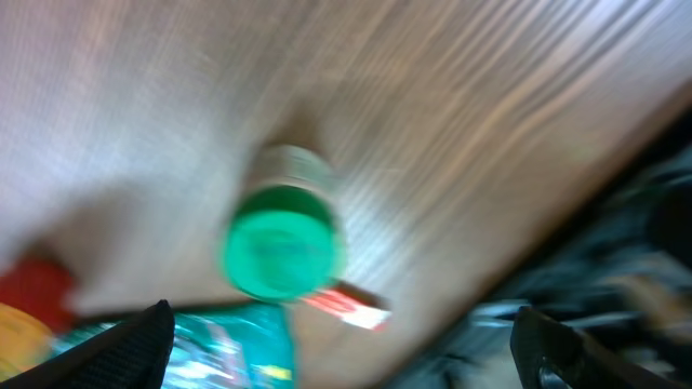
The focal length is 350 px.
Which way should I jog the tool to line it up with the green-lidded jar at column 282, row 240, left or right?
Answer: left
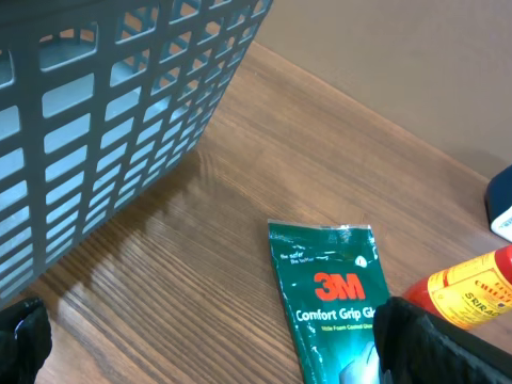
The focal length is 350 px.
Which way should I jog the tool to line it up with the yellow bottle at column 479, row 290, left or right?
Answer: right
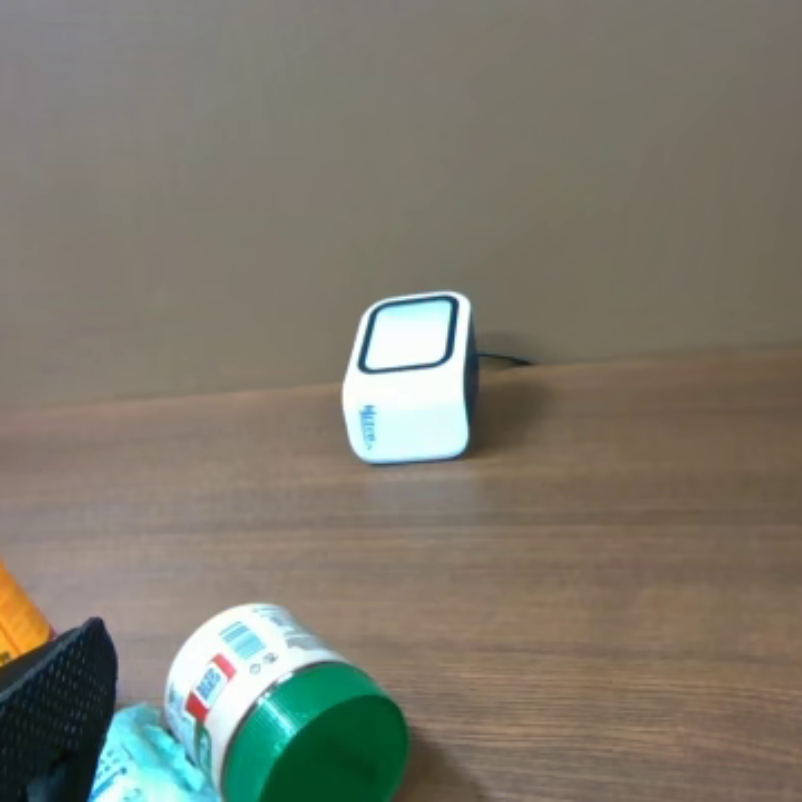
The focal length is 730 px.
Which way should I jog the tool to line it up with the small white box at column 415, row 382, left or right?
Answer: left
